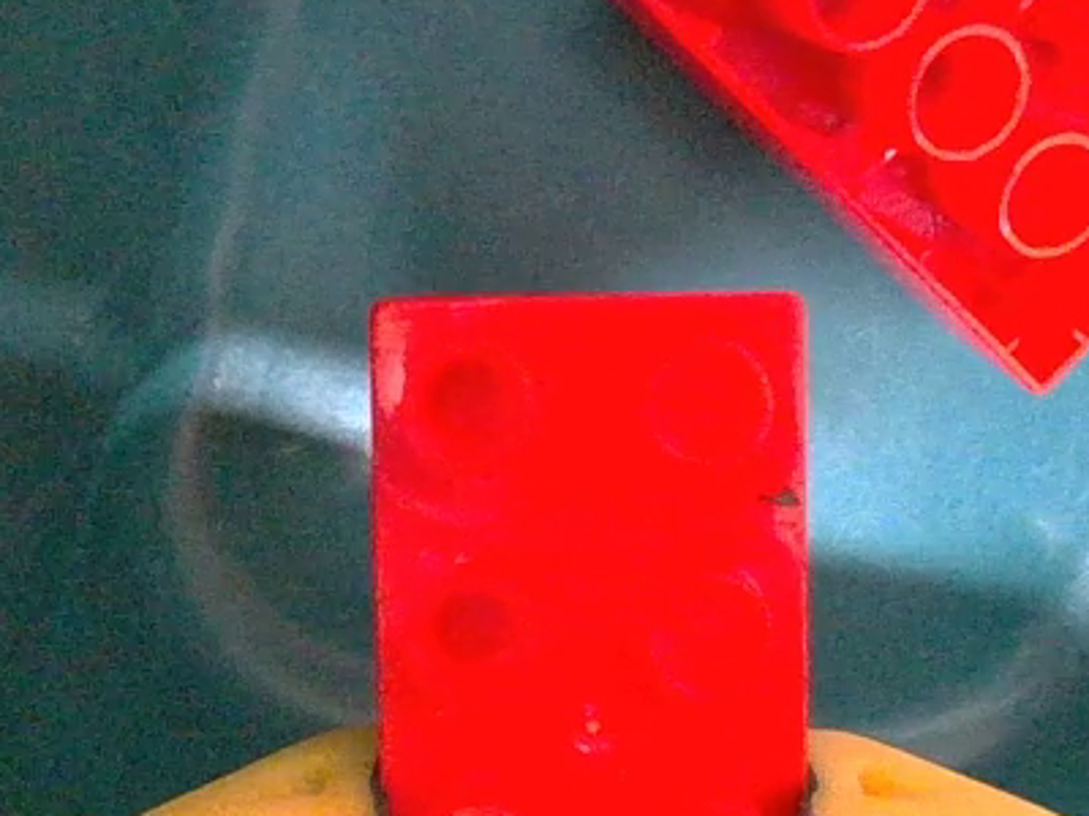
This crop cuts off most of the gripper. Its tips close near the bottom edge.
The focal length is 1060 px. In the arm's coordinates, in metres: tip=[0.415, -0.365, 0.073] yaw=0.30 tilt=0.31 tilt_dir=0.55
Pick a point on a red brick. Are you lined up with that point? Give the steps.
Red brick: pixel (592, 618)
Where the gripper would land: (593, 789)
Gap right in the picture ≈ -0.001 m
Gap up in the picture ≈ 0.022 m
Picture right, in the arm's axes = (cos(yaw), sin(yaw)) = (cos(0.30), sin(0.30)) = (0.955, 0.296)
Picture up, in the arm's axes = (-sin(yaw), cos(yaw)) = (-0.296, 0.955)
Move = gap right × picture right + gap up × picture up = -0.001 × (0.955, 0.296) + 0.022 × (-0.296, 0.955) = (-0.007, 0.021) m
Goal = tip + move = (0.415, -0.365) + (-0.007, 0.021) = (0.408, -0.344) m
Distance to move = √((-0.007)² + 0.021²) = 0.022 m
Lined up (within 0.02 m)? 0.022 ≥ 0.02, so no
